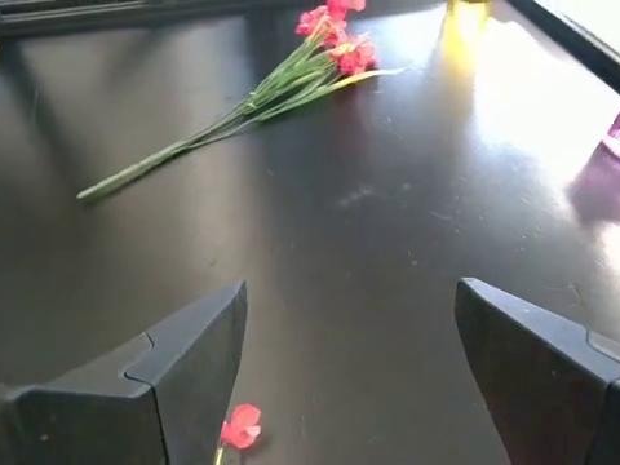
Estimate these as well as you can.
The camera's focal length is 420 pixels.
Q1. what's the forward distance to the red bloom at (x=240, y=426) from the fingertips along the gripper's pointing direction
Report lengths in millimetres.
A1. 91 mm.

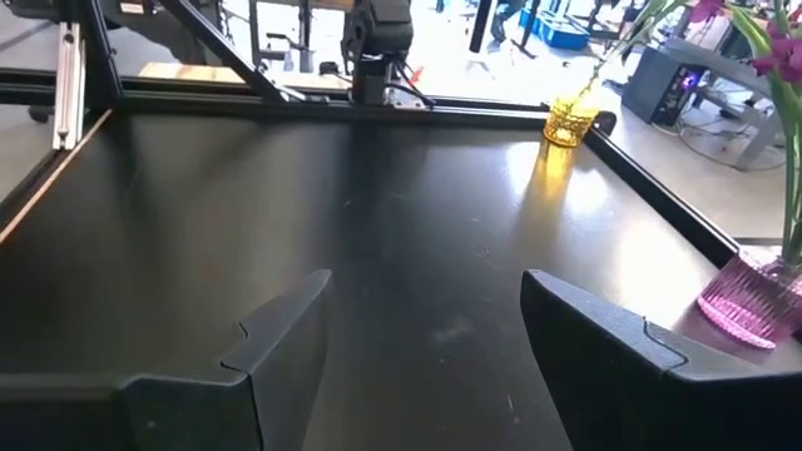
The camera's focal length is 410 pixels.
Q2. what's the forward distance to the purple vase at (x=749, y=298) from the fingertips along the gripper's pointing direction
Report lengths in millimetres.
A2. 212 mm.

